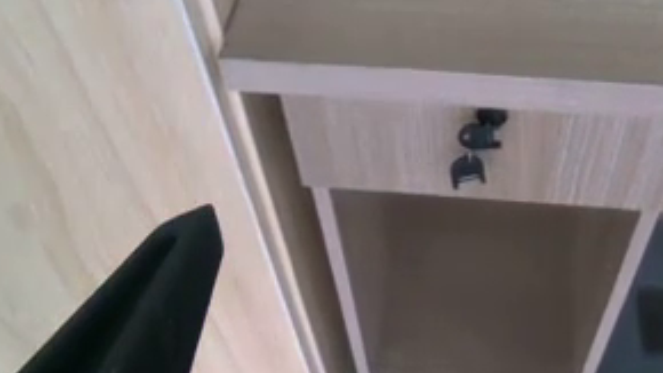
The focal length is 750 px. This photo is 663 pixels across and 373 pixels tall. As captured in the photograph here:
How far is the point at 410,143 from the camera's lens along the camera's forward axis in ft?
1.813

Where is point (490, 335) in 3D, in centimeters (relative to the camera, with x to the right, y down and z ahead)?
(21.8, 20.5, 100.4)

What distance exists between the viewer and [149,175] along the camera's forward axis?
621mm

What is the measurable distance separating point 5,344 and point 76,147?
0.436m

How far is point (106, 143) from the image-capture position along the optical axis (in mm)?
598

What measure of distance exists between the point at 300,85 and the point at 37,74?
0.594 feet

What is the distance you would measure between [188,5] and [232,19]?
50 mm

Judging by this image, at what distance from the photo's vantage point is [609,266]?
2.407 ft

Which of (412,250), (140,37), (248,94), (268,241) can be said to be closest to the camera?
(140,37)

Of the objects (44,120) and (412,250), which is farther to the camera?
(412,250)

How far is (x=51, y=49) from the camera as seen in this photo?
0.529m

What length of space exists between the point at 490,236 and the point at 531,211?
0.079 metres

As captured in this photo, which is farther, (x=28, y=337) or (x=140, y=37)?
(x=28, y=337)

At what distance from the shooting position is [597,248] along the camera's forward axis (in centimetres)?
81.0

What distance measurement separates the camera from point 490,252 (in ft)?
3.575

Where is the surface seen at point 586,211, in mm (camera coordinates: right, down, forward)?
(328, 33, 941)

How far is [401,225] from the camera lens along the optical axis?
1134 mm

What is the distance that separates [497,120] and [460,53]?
57 mm

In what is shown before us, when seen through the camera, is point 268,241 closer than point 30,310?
Yes

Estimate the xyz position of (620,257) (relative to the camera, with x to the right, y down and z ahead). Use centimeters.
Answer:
(27.2, 6.7, 68.0)

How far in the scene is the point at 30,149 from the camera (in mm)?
620

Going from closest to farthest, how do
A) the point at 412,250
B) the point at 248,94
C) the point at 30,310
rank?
the point at 248,94 → the point at 30,310 → the point at 412,250

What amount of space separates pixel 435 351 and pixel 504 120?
0.550 meters
